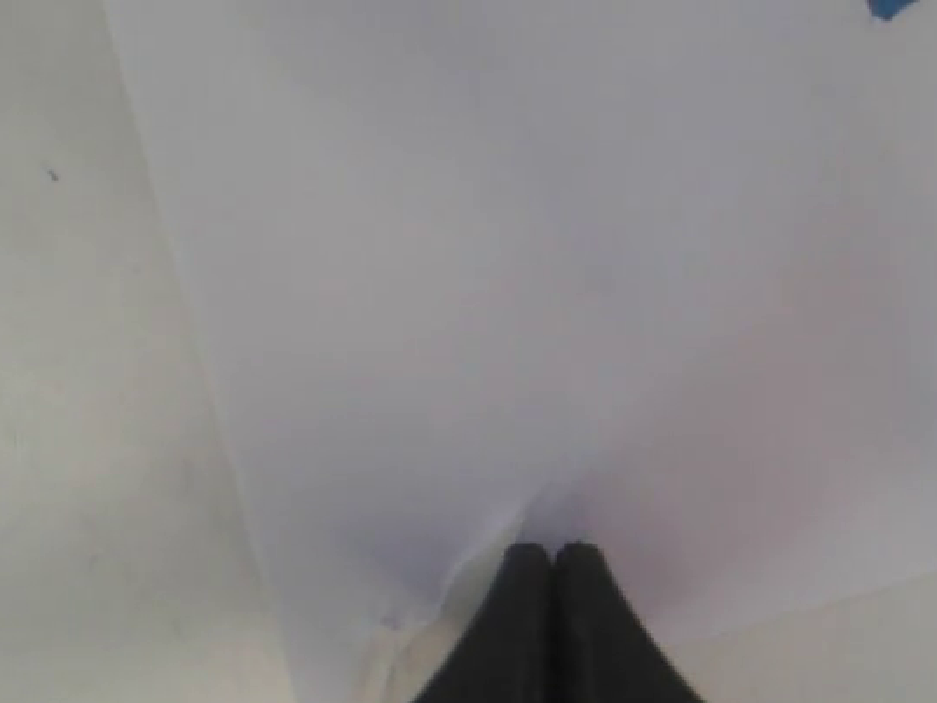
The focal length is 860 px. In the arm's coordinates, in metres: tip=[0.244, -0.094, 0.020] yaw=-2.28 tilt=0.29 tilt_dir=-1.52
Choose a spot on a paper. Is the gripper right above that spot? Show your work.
Paper: pixel (730, 278)
Where the gripper would land: (540, 590)
Gap right in the image ≈ 0.028 m
Gap up in the image ≈ 0.045 m
Image right, in the arm's axes = (cos(yaw), sin(yaw)) = (cos(-2.28), sin(-2.28)) = (-0.651, -0.759)
Image up, in the arm's axes = (-sin(yaw), cos(yaw)) = (0.759, -0.651)
Move = gap right × image right + gap up × image up = 0.028 × (-0.651, -0.759) + 0.045 × (0.759, -0.651) = (0.016, -0.051) m
Goal = tip + move = (0.244, -0.094) + (0.016, -0.051) = (0.260, -0.145) m
Distance to move = √(0.016² + (-0.051)²) = 0.053 m
Lined up (within 0.02 m)? 0.053 ≥ 0.02, so no
